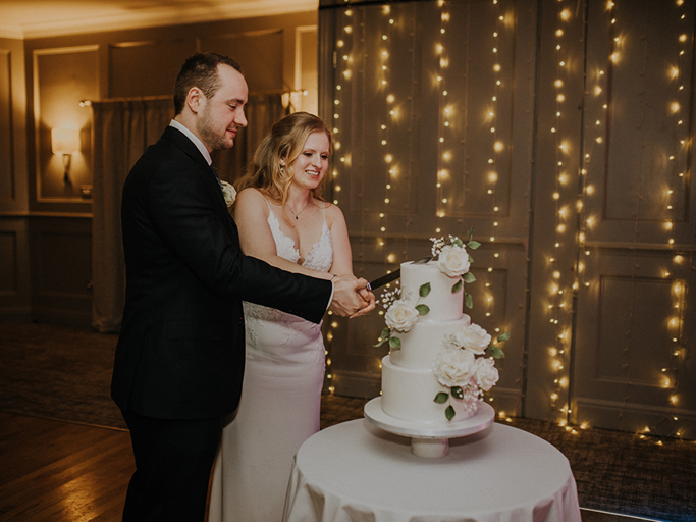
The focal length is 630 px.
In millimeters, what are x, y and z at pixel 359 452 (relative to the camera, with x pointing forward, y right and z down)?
(1768, 31, 533)

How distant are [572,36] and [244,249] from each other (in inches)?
107

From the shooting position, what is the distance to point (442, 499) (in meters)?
1.49

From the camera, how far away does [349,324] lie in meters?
4.62

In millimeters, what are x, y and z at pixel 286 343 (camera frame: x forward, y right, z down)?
(2327, -224, 301)

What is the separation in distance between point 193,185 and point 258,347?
31.2 inches

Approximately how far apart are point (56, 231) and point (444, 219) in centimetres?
480

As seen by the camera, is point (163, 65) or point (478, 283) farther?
point (163, 65)

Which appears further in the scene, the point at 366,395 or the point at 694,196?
the point at 366,395

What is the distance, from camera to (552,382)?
4088 millimetres

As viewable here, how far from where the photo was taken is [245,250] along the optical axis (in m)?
2.34

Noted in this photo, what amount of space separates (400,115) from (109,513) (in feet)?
9.84

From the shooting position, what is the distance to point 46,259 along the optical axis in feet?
23.6

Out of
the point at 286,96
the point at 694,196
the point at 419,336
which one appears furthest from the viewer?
the point at 286,96

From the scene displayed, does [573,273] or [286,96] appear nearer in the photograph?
[573,273]

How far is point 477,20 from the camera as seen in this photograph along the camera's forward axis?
415 centimetres

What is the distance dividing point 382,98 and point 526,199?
1215 mm

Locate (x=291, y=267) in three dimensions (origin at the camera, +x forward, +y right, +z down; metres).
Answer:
(2.31, -0.20, 0.02)

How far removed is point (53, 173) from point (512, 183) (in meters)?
5.22

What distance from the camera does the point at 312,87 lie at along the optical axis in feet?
18.4

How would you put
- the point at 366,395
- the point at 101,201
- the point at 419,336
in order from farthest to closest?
the point at 101,201
the point at 366,395
the point at 419,336

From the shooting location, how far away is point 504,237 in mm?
4144

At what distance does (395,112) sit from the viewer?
4.39 metres
